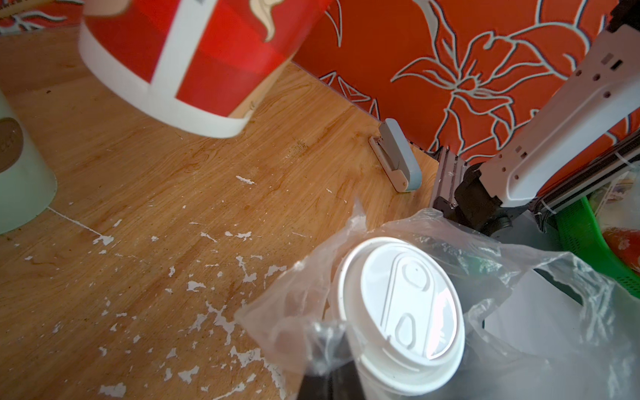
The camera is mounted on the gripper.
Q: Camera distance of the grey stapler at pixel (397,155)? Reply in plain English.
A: The grey stapler at pixel (397,155) sits about 504 millimetres away.
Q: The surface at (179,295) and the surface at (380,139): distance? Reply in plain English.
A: Straight line: 463 millimetres.
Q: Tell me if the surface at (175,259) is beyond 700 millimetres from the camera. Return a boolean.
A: False
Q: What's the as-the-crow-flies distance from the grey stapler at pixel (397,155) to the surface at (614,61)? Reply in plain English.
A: They're about 301 millimetres apart.
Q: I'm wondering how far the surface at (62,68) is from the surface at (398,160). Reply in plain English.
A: I get 571 millimetres.
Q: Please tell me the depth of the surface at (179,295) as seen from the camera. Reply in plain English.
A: Roughly 276 millimetres from the viewpoint.
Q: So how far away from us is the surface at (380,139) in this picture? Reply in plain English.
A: I'd estimate 562 millimetres.
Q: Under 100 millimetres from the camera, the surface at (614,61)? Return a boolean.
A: False
